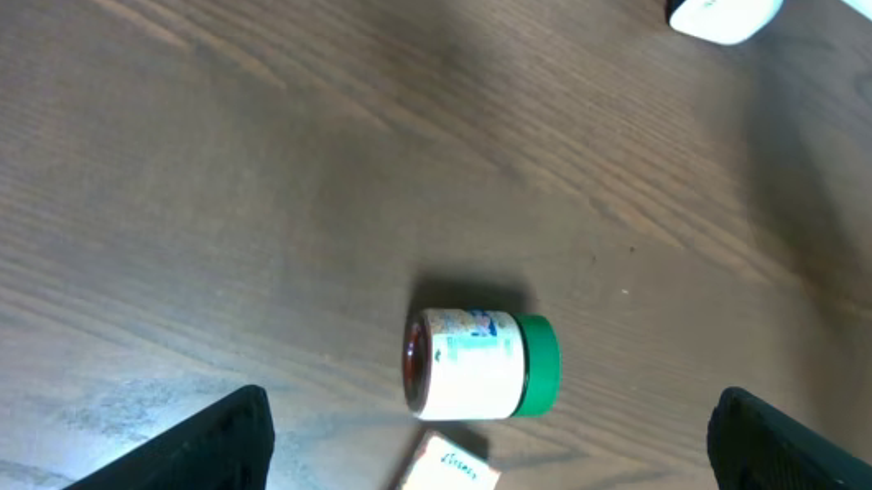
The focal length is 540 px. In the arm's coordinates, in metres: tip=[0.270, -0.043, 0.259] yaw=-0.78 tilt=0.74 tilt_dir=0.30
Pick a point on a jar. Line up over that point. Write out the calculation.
Jar: at (481, 355)
Where the gripper would land: (319, 348)
Error right in the image ≈ 0.083 m
Error up in the image ≈ -0.003 m
Image right, in the arm's axes = (cos(yaw), sin(yaw)) = (cos(-0.78), sin(-0.78)) = (0.711, -0.703)
Image up, in the arm's axes = (-sin(yaw), cos(yaw)) = (0.703, 0.711)
Move = error right × image right + error up × image up = 0.083 × (0.711, -0.703) + (-0.003) × (0.703, 0.711) = (0.057, -0.060) m
New position = tip + move = (0.270, -0.043) + (0.057, -0.060) = (0.327, -0.103) m
Distance to move = √(0.057² + (-0.060)²) = 0.083 m
Lined up already (within 0.02 m)? 0.083 ≥ 0.02, so no
